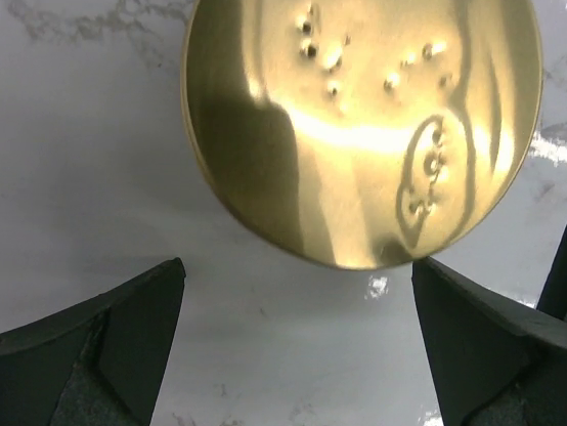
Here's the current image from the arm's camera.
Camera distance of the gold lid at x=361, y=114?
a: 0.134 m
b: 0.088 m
b: 0.088 m
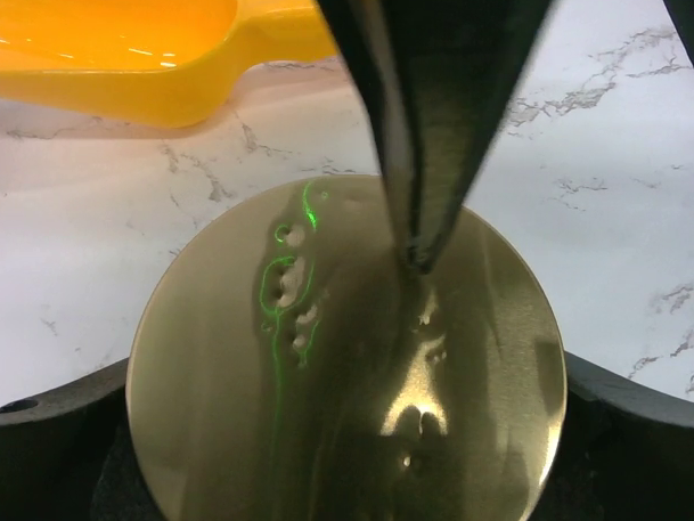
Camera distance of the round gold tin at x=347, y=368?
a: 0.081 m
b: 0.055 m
a: 0.081 m
